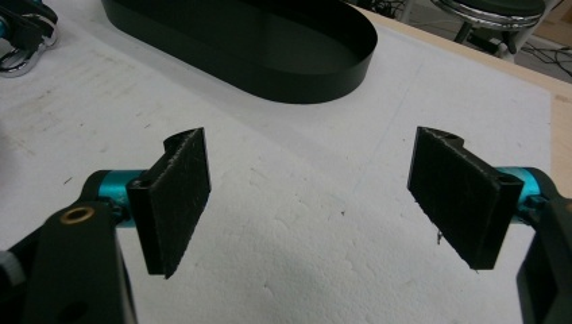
the spot at (502, 170) depth value: 3 in
the spot at (482, 30) vs the spot at (305, 123) farther: The spot at (482, 30)
closer: the spot at (278, 269) or the spot at (142, 162): The spot at (278, 269)
depth at the spot at (451, 232): 4 in
the spot at (348, 280) camera depth: 6 in
3D dist the spot at (502, 170) to the spot at (482, 30): 84 in
